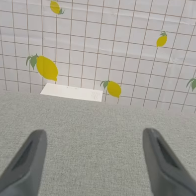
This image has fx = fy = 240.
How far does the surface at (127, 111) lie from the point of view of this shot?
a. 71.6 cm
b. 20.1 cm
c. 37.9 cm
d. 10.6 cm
c
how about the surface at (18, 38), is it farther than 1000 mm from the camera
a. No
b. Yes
a
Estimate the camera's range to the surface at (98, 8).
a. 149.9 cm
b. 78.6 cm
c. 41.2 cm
b
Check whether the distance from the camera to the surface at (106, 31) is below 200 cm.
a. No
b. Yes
b
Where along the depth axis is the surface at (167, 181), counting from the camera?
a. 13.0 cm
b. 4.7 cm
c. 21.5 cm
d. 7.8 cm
d
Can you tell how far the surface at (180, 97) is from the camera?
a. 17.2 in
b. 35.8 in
b
